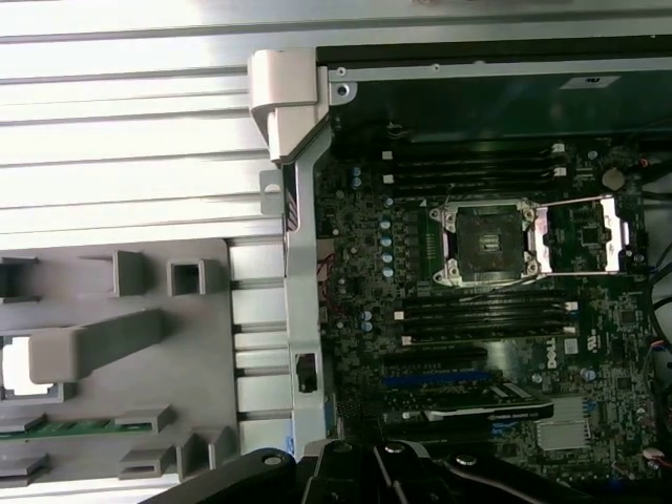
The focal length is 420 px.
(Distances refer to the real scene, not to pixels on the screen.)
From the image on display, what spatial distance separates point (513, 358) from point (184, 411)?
295 millimetres

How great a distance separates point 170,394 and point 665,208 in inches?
19.11

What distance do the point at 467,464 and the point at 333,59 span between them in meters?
0.19

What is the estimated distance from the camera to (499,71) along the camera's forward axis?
0.22 m

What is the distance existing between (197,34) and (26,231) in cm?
24.2

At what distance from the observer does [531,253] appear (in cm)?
36.0

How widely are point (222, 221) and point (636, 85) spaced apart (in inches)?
12.87

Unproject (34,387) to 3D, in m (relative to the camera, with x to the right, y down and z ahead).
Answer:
(-0.258, 0.113, 0.354)

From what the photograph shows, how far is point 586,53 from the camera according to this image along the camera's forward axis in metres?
0.22

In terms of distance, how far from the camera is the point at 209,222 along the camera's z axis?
382 mm

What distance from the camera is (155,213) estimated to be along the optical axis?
381mm

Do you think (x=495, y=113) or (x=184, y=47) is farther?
(x=184, y=47)

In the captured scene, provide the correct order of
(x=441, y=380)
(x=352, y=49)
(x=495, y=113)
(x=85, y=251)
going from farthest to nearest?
1. (x=85, y=251)
2. (x=441, y=380)
3. (x=495, y=113)
4. (x=352, y=49)

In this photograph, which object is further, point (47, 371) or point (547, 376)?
point (547, 376)

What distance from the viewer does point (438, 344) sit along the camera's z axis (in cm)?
36.1

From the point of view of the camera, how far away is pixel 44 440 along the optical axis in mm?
365

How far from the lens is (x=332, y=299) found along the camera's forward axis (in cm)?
35.7

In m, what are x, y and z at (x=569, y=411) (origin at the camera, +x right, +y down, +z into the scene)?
(0.205, 0.135, 0.359)

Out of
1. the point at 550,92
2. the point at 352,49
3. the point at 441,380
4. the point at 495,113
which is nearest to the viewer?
the point at 352,49

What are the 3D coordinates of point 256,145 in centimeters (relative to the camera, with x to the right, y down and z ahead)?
(-7.1, -10.2, 38.4)

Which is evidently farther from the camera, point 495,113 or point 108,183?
point 108,183

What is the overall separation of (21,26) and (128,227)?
0.21 m

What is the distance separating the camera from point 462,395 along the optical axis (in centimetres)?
31.5
